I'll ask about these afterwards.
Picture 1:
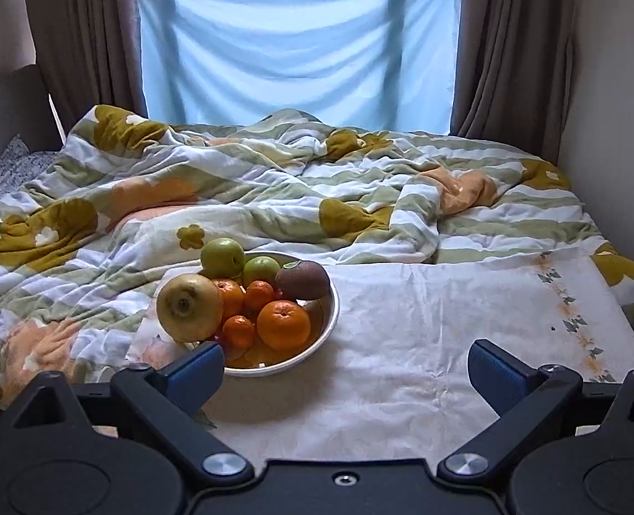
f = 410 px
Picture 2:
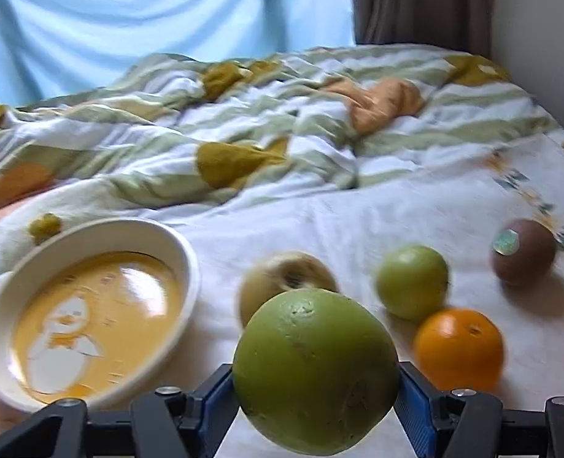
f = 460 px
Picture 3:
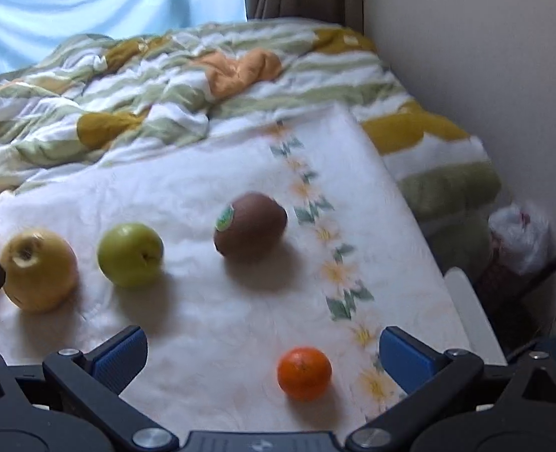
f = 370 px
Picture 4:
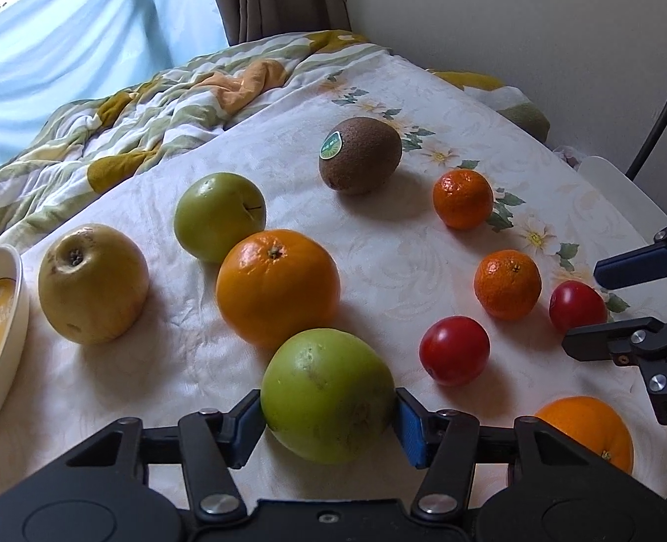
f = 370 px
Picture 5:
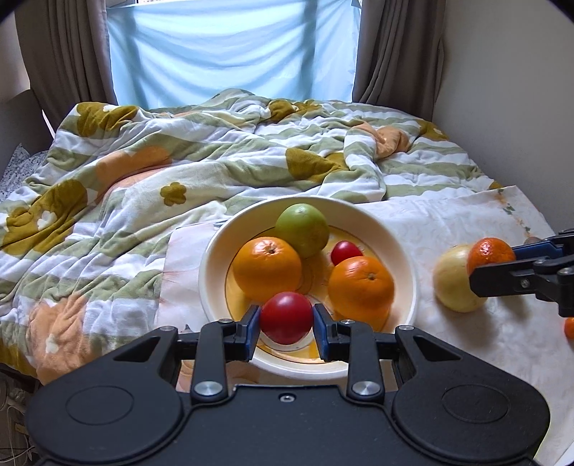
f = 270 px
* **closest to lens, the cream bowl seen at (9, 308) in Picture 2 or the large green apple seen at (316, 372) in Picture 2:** large green apple
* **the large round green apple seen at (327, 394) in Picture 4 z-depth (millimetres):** 112
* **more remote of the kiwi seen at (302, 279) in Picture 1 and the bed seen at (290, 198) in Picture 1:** bed
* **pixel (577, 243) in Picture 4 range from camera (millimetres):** 194
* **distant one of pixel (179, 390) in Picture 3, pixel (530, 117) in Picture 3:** pixel (530, 117) in Picture 3
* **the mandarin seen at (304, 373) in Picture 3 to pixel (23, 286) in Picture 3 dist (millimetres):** 218
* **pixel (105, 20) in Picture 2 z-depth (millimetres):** 1335
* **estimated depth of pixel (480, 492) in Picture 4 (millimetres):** 124
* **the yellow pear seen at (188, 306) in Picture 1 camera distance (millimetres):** 384
